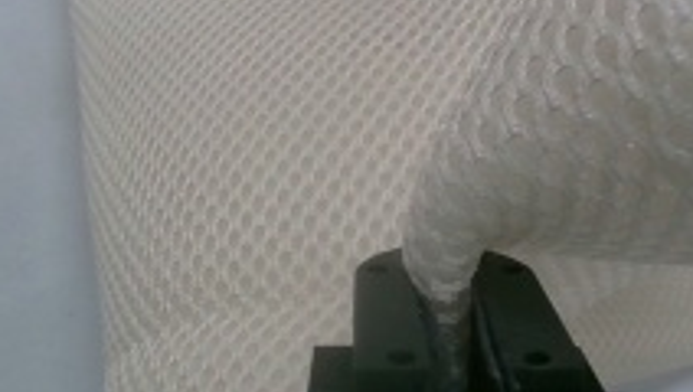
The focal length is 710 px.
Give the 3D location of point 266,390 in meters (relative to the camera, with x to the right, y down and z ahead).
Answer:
(-0.013, 0.033, 0.116)

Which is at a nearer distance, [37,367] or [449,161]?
[449,161]

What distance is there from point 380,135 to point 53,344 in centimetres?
10.0

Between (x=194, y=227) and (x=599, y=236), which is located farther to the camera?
(x=194, y=227)

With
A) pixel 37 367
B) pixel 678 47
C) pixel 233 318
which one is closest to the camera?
pixel 678 47

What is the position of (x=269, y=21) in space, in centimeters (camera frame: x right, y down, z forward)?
(-1.9, -4.2, 17.8)

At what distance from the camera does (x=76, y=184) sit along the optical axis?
0.683ft

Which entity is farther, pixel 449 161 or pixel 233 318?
pixel 233 318

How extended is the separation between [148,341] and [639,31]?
0.101m

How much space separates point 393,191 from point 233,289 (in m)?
0.034

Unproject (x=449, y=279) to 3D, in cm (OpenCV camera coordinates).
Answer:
(1.4, 1.2, 9.7)

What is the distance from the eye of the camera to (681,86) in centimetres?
7.7

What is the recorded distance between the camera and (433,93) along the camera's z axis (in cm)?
14.7

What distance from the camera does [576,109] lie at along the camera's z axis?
8.2cm

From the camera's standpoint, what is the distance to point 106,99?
0.612 ft

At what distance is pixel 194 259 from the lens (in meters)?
0.135

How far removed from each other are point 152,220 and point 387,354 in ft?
0.266

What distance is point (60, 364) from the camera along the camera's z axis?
174mm

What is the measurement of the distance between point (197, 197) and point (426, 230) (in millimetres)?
60

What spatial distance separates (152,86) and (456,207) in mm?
108

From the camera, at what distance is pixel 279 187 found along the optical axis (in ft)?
0.444

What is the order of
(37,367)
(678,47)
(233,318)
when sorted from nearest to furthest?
(678,47) → (233,318) → (37,367)

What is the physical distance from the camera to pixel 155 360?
0.423 ft
